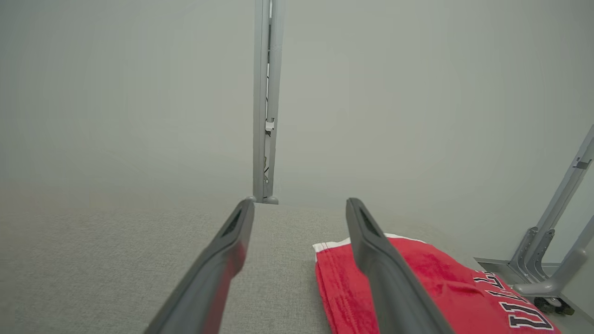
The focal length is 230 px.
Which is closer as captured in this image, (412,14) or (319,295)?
(319,295)

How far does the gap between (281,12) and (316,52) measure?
0.461 feet

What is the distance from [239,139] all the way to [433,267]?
2.071ft

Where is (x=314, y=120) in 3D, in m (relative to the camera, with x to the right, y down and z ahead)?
(0.055, -0.202, 0.718)

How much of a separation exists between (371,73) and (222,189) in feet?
1.952

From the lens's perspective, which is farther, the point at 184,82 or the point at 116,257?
the point at 184,82

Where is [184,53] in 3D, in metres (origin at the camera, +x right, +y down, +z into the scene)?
(-0.323, -0.383, 0.654)

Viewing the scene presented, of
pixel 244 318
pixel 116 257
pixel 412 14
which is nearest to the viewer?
pixel 244 318

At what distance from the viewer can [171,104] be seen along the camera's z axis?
2.295ft

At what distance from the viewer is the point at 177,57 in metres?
0.657

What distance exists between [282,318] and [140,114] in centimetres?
76.0

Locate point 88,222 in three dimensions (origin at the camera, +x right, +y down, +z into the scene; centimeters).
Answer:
(-35.1, 6.4, 37.6)

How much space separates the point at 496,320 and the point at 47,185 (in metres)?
1.241

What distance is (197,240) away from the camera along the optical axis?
0.336 m

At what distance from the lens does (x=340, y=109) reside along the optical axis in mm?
704

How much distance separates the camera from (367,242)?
84 millimetres

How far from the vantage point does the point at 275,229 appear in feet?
1.251

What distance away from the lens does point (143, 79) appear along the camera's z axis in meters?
0.677

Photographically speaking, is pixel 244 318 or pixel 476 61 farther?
pixel 476 61

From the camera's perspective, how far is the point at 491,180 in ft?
2.458

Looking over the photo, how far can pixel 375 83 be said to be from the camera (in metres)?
0.675

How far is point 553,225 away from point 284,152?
3.282 ft

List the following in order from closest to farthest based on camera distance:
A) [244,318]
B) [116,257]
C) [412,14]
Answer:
[244,318] → [116,257] → [412,14]
